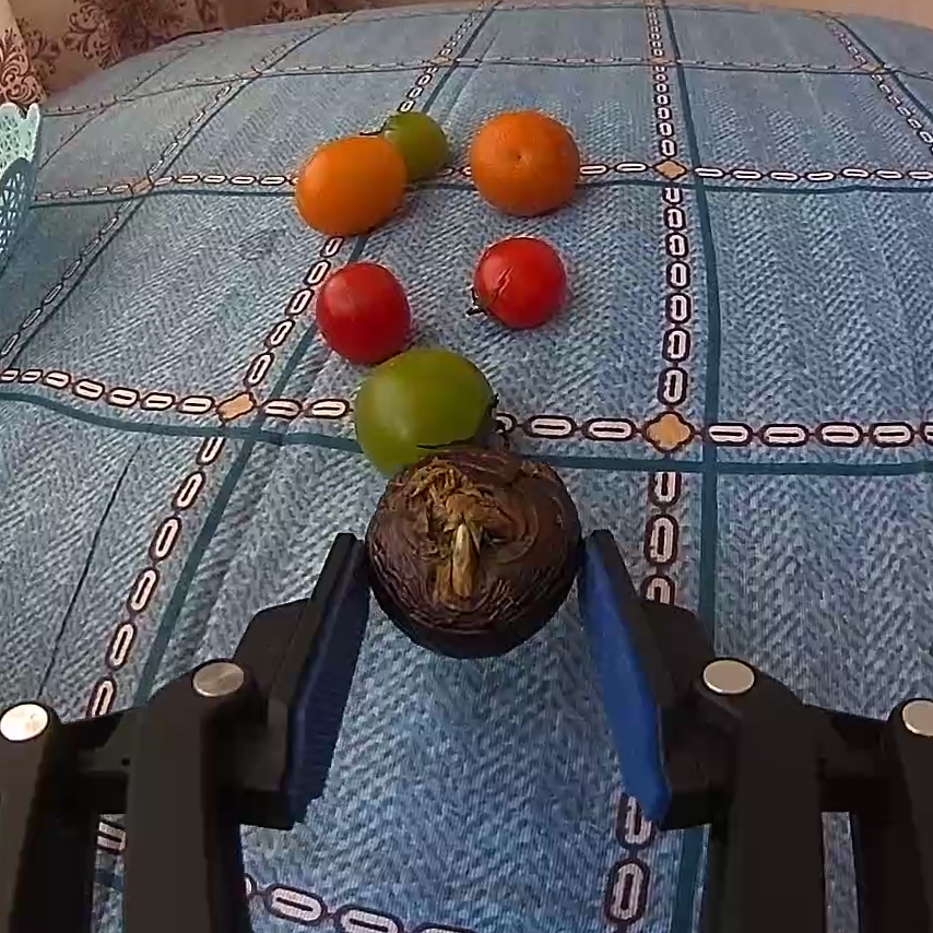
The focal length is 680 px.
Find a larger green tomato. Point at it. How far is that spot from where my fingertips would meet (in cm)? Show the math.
Where the fingertips would meet: at (478, 565), depth: about 12.9 cm
Larger green tomato: at (421, 404), depth: about 15.4 cm
Forward = object depth - fingertip depth = 15.4 - 12.9 = 2.5 cm
Right of the fingertips: about -1.3 cm
Down from the fingertips: about -3.1 cm
Total distance = sqrt(forward^2 + right^2 + down^2) = sqrt(2.5^2 + (-1.3)^2 + (-3.1)^2) = 4.2 cm
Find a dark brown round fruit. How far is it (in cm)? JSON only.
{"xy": [472, 550], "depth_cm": 10.6}
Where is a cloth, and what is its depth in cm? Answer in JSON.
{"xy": [807, 296], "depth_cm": 19.7}
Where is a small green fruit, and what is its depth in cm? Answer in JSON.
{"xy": [417, 142], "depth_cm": 25.9}
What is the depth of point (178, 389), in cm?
20.7
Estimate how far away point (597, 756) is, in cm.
12.0
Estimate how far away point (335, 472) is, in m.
0.177
